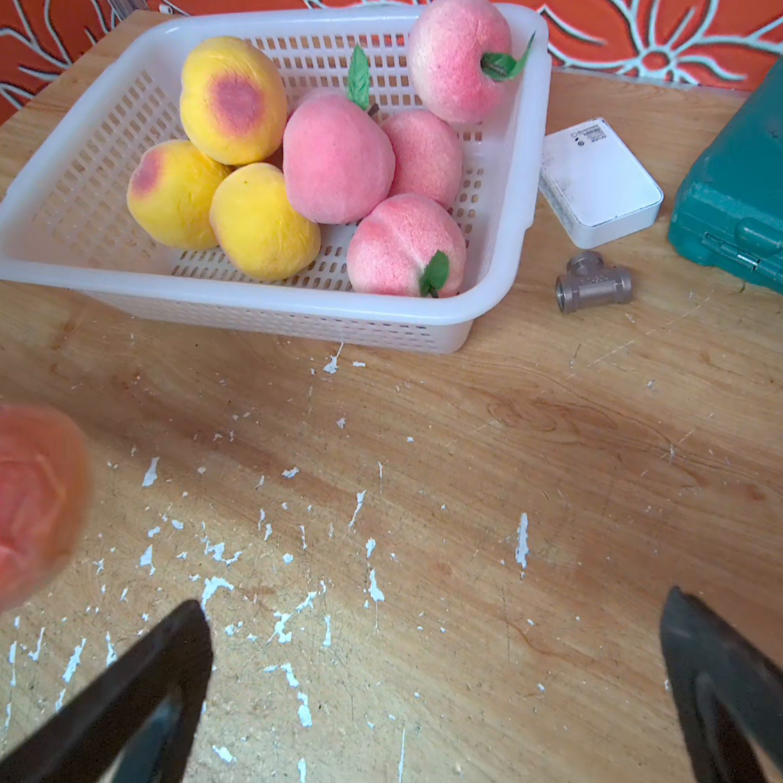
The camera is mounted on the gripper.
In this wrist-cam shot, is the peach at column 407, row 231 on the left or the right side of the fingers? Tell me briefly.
For the peach at column 407, row 231, it's left.
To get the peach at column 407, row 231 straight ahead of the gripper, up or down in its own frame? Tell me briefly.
Move the gripper up.
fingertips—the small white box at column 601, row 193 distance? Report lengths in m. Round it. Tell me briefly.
Close to 0.34 meters.
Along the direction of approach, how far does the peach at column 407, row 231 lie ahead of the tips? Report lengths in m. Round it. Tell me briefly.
Approximately 0.23 meters.
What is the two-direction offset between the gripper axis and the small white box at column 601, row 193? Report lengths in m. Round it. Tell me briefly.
Move 0.12 meters right and 0.03 meters up.
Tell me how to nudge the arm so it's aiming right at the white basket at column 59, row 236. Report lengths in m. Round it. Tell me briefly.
Jog 0.28 meters left and 0.01 meters up.
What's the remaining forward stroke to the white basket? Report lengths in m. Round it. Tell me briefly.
Roughly 0.28 meters ahead of the tips.
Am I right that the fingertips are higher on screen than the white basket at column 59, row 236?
No.
